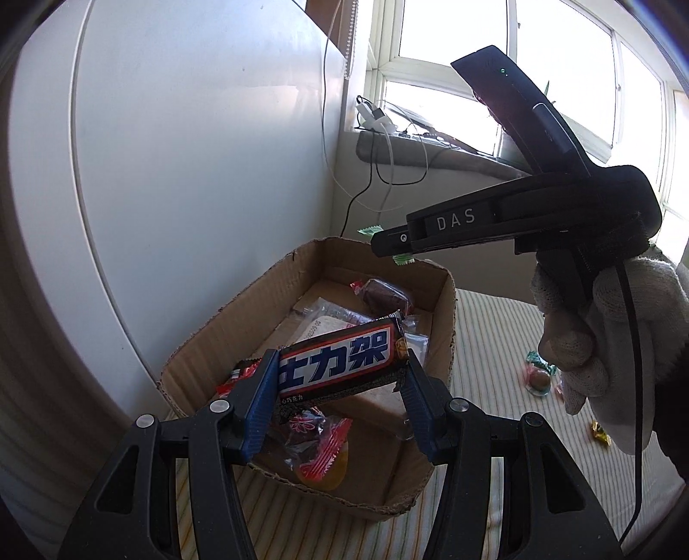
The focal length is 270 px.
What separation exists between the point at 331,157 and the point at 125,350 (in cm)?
56.6

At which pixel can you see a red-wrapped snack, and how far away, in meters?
[314,439], 0.134 meters

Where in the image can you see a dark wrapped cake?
(385, 295)

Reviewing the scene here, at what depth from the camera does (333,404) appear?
0.173m

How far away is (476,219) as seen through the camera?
9.1 centimetres

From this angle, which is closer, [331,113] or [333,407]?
[333,407]

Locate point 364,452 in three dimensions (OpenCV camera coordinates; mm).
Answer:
(19, 120, 165)

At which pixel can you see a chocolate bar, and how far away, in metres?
[339, 366], 0.106 metres

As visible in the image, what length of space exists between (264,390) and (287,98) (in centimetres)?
33.9

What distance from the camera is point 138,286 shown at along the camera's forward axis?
136mm

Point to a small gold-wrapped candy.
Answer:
(600, 432)

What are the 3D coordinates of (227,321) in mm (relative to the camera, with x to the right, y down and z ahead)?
(-90, 28, 198)

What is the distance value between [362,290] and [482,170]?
51.8 centimetres

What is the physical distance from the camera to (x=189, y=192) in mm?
169

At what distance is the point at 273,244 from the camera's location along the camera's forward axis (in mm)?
357

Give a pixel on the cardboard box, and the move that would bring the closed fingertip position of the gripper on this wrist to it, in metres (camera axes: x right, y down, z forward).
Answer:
[241,318], offset (-0.083, -0.007, 0.084)

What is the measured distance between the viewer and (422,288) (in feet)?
0.998

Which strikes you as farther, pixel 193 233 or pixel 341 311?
pixel 341 311

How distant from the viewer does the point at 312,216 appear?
51.6 cm

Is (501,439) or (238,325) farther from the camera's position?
(238,325)

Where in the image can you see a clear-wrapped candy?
[538,379]

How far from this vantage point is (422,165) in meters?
0.572

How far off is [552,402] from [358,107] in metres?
0.770
